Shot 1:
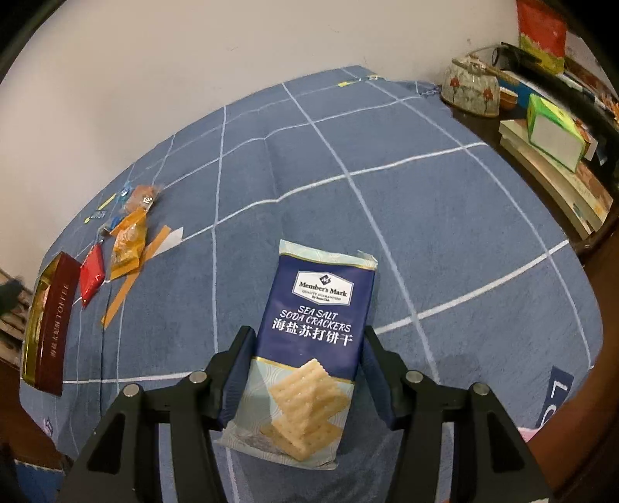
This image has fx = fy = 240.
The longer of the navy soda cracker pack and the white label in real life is the navy soda cracker pack.
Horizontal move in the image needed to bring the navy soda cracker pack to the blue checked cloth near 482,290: right.
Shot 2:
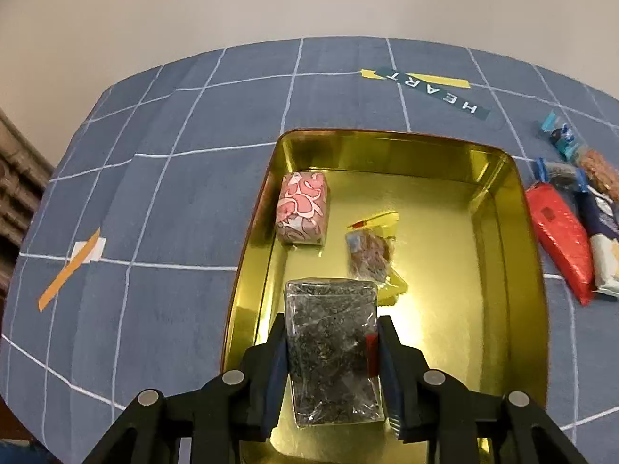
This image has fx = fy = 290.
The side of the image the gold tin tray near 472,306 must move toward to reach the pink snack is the left.
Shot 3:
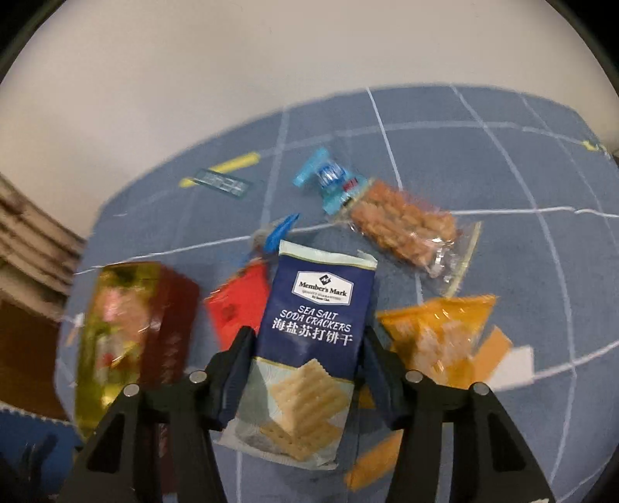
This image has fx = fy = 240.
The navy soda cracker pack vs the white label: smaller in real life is the white label.
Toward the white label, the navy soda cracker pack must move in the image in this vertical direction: up.
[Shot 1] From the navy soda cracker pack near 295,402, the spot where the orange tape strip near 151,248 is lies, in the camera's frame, 16.2 centimeters left, 8.0 centimeters up and 12.4 centimeters forward.
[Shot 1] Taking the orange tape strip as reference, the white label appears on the right side in the photo.
